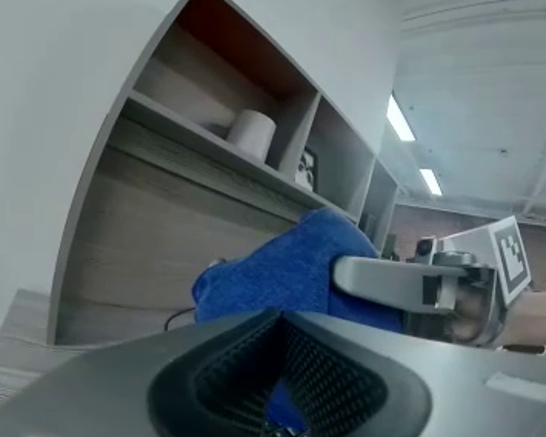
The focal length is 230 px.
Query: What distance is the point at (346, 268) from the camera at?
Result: 15.3 centimetres
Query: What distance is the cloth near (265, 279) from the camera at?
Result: 15.4 centimetres
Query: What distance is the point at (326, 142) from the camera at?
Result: 67.5 centimetres
